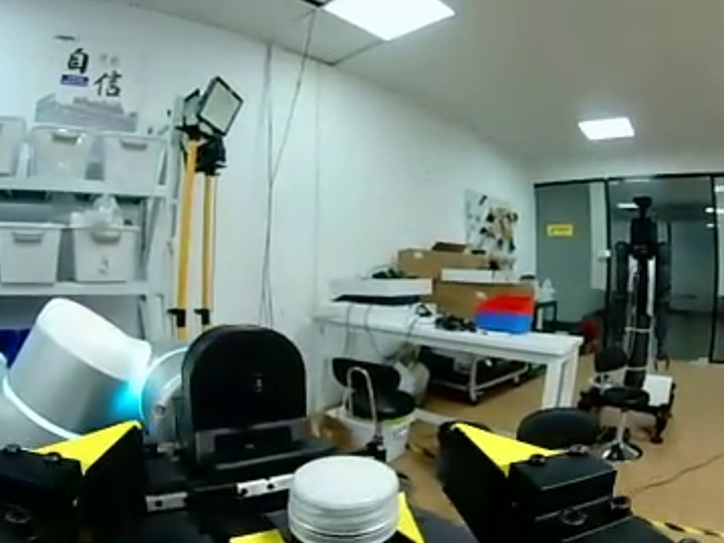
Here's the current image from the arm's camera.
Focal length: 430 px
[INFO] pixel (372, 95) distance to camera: 3.269 meters
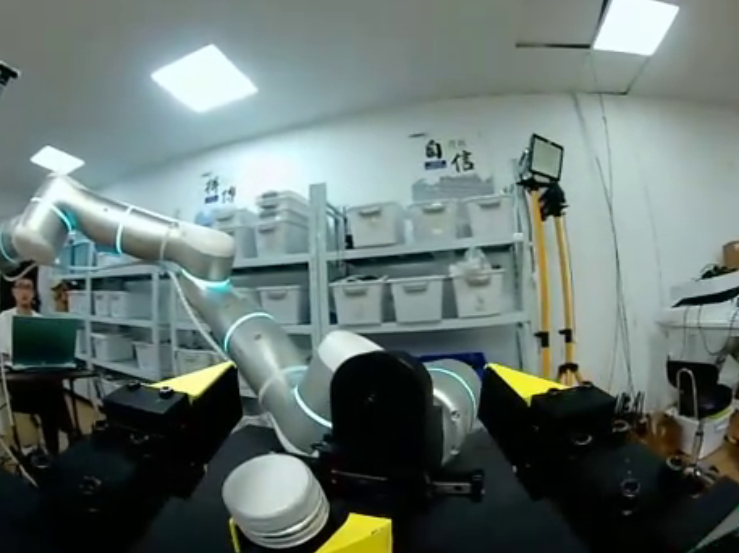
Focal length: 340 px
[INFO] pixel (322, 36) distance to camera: 1.660 meters
